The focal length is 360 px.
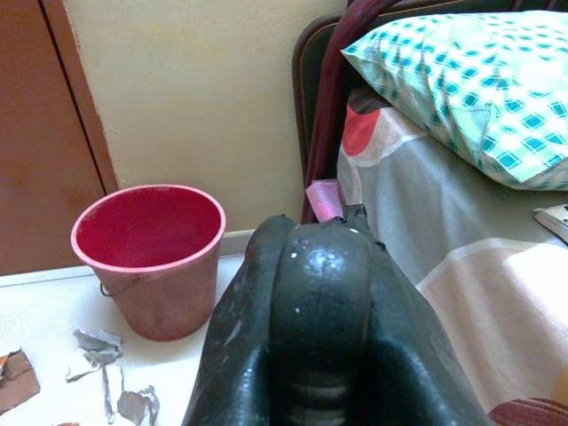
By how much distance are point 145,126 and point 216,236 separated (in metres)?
0.29

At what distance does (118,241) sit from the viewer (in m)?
0.85

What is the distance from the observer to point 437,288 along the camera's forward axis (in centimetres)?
47.0

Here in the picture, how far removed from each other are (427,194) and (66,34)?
0.68 metres

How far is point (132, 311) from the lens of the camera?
31.34 inches

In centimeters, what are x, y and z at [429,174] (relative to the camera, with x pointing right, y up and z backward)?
(19.1, 4.4, -48.0)

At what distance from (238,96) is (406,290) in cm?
77.7

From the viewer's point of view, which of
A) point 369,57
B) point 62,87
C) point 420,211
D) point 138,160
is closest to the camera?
point 420,211

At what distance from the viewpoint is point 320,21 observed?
2.269 feet

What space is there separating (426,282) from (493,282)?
0.366 feet

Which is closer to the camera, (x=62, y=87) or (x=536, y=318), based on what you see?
(x=536, y=318)

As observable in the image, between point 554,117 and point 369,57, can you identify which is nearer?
point 554,117

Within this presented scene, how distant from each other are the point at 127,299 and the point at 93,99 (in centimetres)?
42.0

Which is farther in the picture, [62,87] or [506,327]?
[62,87]

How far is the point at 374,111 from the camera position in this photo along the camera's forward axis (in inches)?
23.48

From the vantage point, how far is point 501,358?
0.38m

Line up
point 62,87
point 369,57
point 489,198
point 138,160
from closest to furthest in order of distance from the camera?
point 489,198, point 369,57, point 62,87, point 138,160

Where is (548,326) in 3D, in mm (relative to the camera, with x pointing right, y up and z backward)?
(239, -108, -328)

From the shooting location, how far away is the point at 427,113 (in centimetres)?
48.0

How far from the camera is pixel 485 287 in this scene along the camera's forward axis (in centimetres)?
39.6

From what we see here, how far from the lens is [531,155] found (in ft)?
1.11

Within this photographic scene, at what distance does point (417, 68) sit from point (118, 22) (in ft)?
1.76

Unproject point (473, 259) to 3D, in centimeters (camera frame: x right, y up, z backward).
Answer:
(21.6, -5.9, -41.3)
